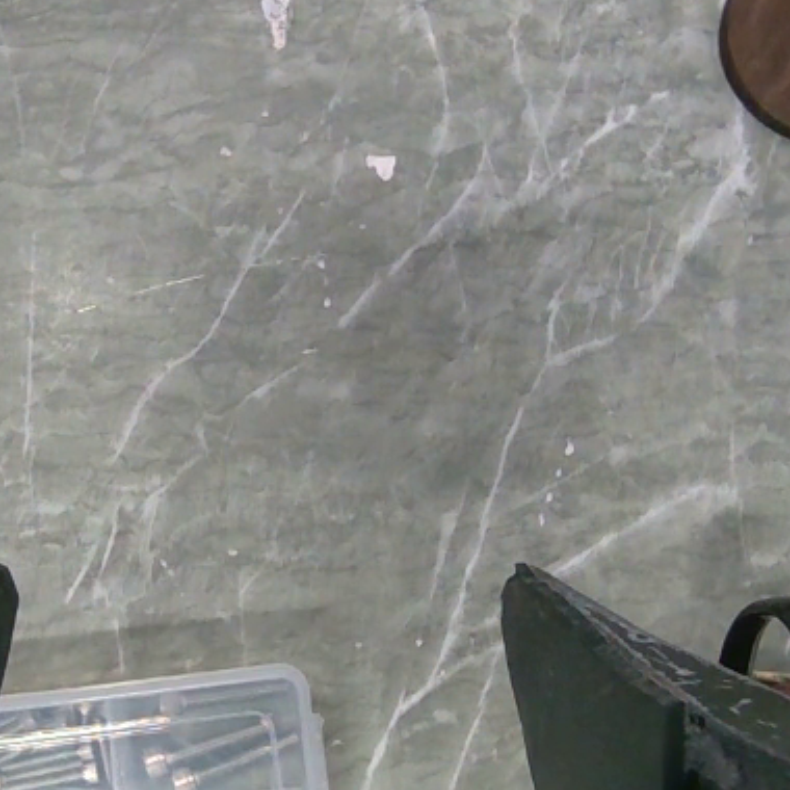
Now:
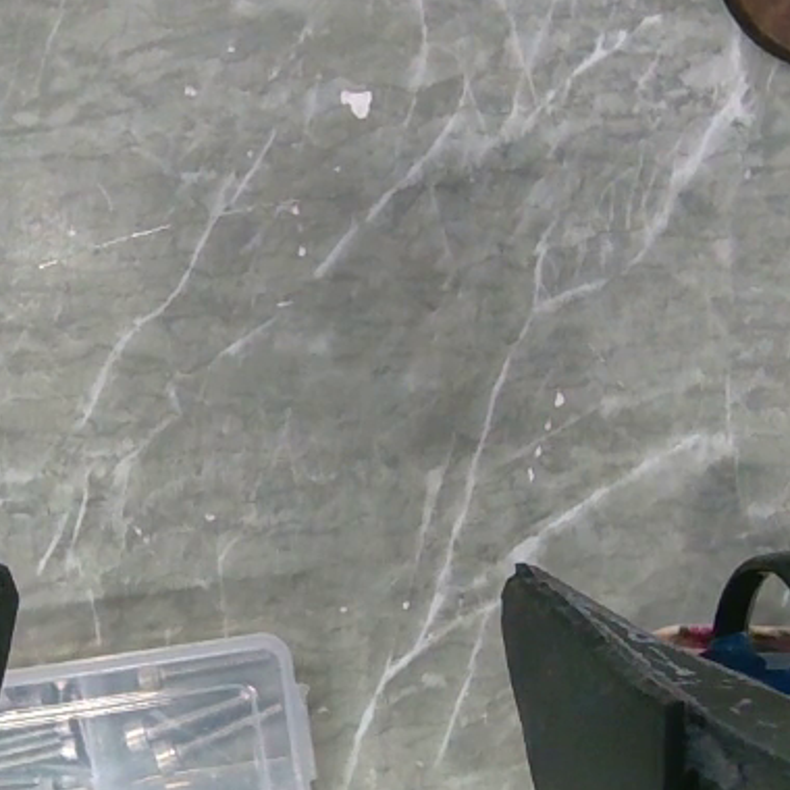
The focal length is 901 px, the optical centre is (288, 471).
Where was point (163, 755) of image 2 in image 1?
[181, 781]
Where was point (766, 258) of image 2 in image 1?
[767, 319]
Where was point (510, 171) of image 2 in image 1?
[525, 232]
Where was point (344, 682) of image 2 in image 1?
[357, 716]
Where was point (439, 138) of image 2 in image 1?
[458, 200]
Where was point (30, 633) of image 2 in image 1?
[56, 659]
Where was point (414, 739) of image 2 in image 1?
[425, 773]
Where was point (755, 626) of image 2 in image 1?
[758, 671]
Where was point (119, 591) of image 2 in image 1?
[143, 621]
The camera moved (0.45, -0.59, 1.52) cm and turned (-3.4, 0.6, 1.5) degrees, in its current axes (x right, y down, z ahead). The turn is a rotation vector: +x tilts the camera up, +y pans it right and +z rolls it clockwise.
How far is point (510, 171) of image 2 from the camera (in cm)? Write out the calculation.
Same point in image 1: (525, 232)
Lens distortion: small
Without the rotation = (525, 232) rotated by (3.4, -0.6, -1.5) degrees = (512, 168)
Disparity in y = 168 - 171 = -3 px, too small to triangulate
Depth by eye ≈ 34.1 cm
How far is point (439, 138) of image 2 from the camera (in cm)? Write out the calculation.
Same point in image 1: (458, 200)
Lens distortion: small
Without the rotation = (458, 200) rotated by (3.4, -0.6, -1.5) degrees = (444, 137)
Disparity in x = 444 - 439 = 5 px, too small to triangulate
Depth by eye ≈ 34.1 cm
